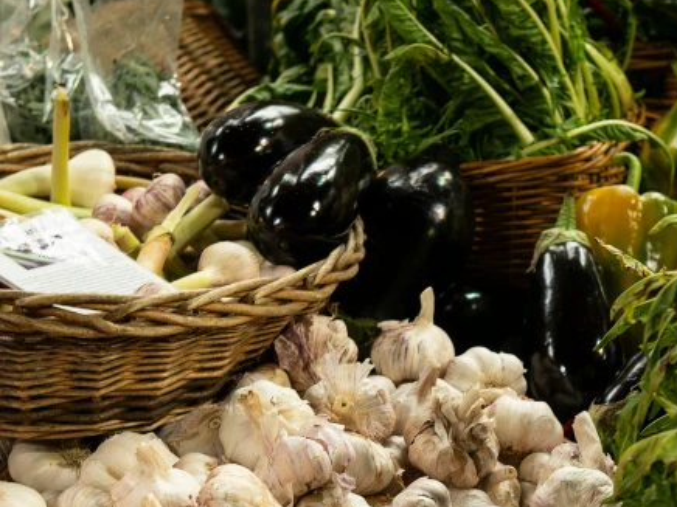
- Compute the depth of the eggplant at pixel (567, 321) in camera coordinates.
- roughly 50.1 in
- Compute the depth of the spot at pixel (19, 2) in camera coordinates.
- roughly 62.4 in
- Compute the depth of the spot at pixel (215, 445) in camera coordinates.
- roughly 45.3 in
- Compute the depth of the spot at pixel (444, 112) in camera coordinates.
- roughly 56.3 in
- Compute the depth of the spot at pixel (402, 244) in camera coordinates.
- roughly 51.6 in
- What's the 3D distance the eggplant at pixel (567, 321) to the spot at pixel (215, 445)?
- roughly 11.0 in
